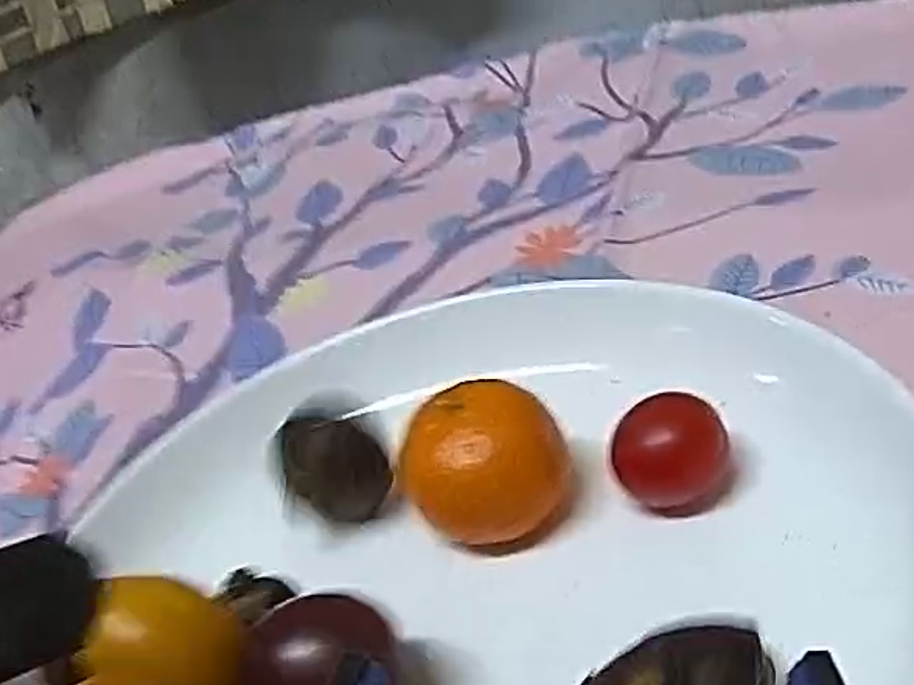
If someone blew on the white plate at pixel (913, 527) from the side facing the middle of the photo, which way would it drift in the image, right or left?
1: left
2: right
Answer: 2
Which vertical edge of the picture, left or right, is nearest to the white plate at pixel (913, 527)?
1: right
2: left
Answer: 1
